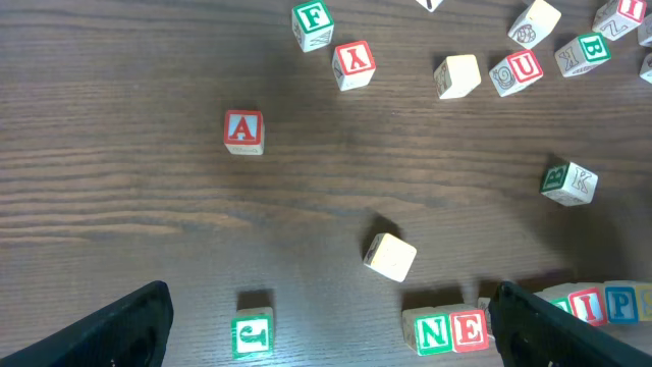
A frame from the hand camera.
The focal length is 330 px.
Operator: If a robot asked for the rightmost of the cube at (313, 24) and the pale block at (458, 70) picked the cube at (313, 24), did it make a mistake? Answer in JSON.
Robot: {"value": "yes"}
Operator: After a left-right mirror of this image, would the pale block at (458, 70) sit in the right or left half? Answer in JSON.
Robot: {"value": "left"}
